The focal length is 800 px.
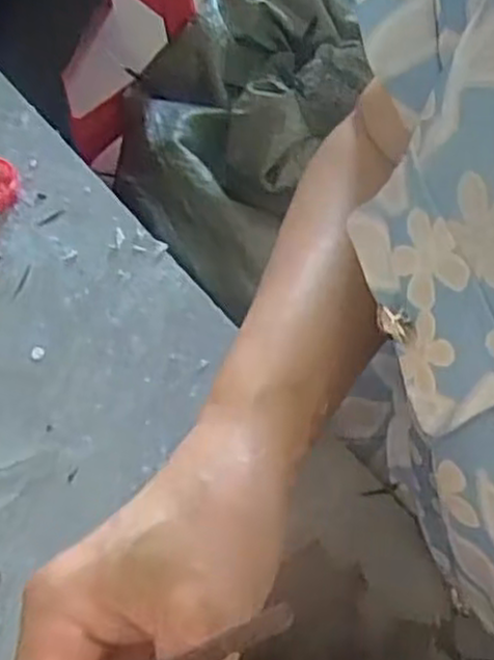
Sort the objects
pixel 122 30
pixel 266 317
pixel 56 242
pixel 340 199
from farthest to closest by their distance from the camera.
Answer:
1. pixel 122 30
2. pixel 56 242
3. pixel 340 199
4. pixel 266 317

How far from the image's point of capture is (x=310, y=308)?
335 millimetres

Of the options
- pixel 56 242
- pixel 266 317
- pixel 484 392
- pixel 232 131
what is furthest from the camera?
pixel 232 131

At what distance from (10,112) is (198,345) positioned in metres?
0.205

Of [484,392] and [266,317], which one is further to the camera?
[266,317]

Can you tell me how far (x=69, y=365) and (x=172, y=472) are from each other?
0.200 meters

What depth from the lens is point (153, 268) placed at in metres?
0.478

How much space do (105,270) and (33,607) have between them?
25.5cm

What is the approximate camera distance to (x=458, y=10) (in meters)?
0.284

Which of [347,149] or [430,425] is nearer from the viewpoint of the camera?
[430,425]

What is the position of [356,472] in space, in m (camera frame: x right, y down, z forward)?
(0.059, 0.076, 0.432)

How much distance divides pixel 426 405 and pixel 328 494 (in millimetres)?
161

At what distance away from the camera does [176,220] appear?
42.62 inches

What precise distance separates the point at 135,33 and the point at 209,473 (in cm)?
120.0

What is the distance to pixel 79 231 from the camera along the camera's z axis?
0.487 m

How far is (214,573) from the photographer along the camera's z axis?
25.2cm

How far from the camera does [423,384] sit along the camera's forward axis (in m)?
0.276

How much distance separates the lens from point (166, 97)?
118.1cm

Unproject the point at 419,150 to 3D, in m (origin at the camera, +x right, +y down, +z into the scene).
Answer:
(0.060, -0.062, 0.271)

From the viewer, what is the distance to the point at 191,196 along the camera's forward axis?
107.6 cm

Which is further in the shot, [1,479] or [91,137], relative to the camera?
[91,137]

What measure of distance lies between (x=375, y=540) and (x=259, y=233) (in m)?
0.685

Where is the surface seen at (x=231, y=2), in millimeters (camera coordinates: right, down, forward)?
(-23, -488, 1172)
